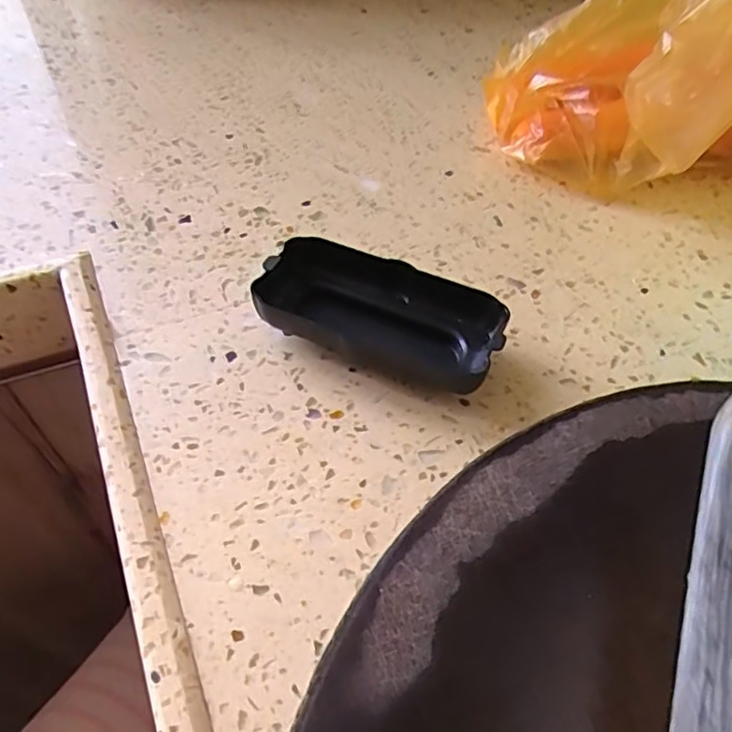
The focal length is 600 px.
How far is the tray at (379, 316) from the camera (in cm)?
28.1
